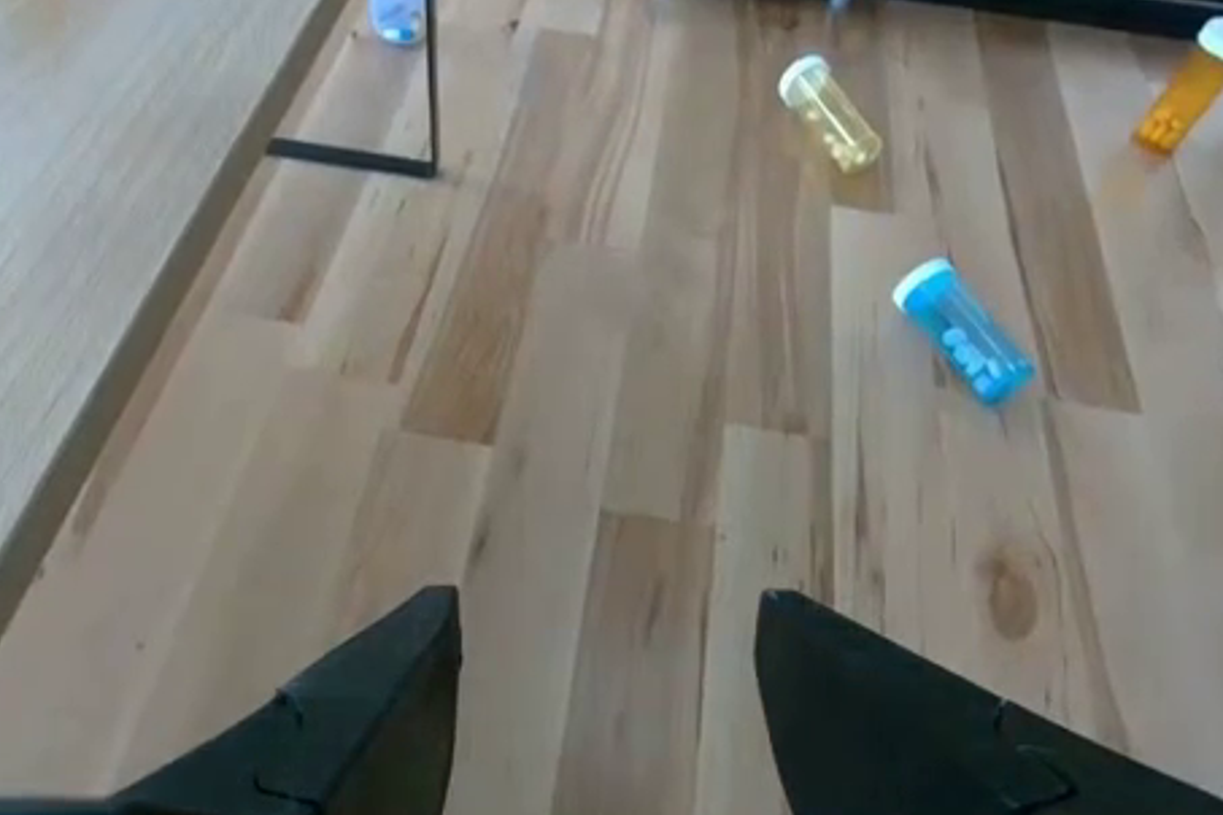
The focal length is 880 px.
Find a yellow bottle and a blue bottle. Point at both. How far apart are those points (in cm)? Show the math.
Yellow bottle: at (813, 95), depth: about 44.9 cm
Blue bottle: at (938, 306), depth: about 37.5 cm
Difference in the image plane: about 12.7 cm
Depth difference = 44.9 - 37.5 = 7.4 cm
Total distance = sqrt(difference in the image plane^2 + depth difference^2) = sqrt(12.7^2 + 7.4^2) = 14.7 cm
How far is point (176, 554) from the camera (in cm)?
31.0
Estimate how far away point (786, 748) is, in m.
0.096
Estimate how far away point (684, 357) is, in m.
0.371
